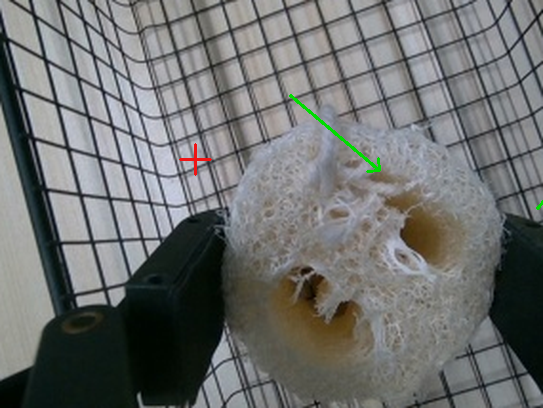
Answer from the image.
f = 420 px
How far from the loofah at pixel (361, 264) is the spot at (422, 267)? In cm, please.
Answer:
1.1 centimeters
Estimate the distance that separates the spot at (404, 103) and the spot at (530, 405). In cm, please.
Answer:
12.6 centimeters
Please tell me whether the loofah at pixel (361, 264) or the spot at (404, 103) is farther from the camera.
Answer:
The spot at (404, 103)
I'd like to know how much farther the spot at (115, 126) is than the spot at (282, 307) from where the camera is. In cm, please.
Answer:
9.9 centimeters
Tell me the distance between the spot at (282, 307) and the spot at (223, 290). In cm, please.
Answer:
1.3 centimeters
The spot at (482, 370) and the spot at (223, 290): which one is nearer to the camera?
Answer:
The spot at (223, 290)
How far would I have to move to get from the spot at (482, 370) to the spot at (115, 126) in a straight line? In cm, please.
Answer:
17.5 centimeters
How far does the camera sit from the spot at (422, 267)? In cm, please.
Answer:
7.1 centimeters
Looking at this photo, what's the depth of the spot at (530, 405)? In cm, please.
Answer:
14.7 centimeters
